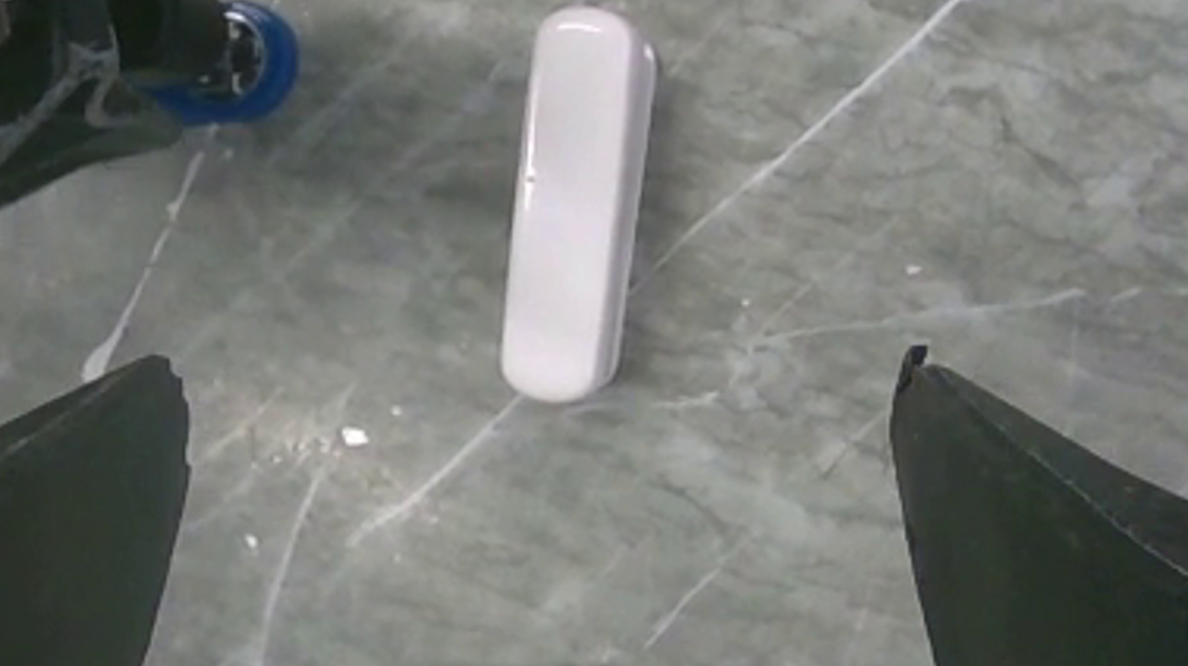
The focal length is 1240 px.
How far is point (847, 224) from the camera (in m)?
0.354
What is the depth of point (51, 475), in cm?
11.1
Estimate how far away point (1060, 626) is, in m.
0.097
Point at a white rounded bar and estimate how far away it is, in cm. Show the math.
Pixel: (579, 202)
Opposite edges: (551, 399), (602, 9)
Size in the image = √((602 − 551)² + (399 − 9)²) = 393 px
Physical size ≈ 10.3 cm
Depth = focal length × physical size ÷ size in the image = 1240 × 10.3 ÷ 393 = 32.5 cm
